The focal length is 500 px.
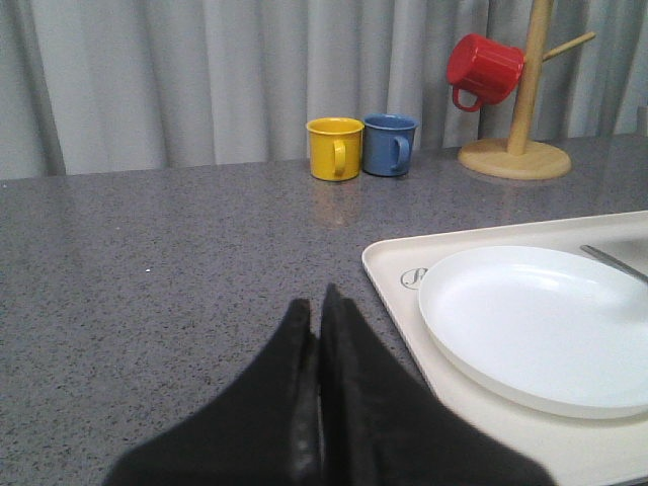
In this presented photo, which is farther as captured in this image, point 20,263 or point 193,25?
point 193,25

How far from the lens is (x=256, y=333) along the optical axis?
375 mm

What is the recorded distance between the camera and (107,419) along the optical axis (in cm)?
30.4

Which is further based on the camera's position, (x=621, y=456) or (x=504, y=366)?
(x=504, y=366)

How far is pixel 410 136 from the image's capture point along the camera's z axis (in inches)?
25.50

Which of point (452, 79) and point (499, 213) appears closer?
point (499, 213)

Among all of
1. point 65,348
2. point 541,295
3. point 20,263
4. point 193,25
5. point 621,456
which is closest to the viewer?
point 621,456

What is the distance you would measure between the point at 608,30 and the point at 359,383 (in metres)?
0.868

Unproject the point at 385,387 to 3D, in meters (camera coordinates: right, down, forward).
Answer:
(0.010, 0.026, 0.079)

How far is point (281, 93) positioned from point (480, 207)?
0.322 meters

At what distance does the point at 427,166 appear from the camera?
71.3 centimetres

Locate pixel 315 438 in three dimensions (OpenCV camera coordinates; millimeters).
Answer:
(-1, 33, 75)

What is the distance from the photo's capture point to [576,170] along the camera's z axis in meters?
0.693

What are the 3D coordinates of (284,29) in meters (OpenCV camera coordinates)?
(-0.055, -0.258, 0.676)

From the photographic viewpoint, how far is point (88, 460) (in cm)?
27.8

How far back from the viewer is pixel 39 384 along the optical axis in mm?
330

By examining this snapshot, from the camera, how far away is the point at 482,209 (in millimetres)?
578

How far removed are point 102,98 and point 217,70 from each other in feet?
0.499

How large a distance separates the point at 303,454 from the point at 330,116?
68.6 cm

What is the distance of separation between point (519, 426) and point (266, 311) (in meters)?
0.199

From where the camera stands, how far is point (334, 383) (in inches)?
3.65

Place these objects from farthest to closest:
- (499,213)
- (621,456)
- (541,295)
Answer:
(499,213)
(541,295)
(621,456)

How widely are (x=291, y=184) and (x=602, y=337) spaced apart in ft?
1.327
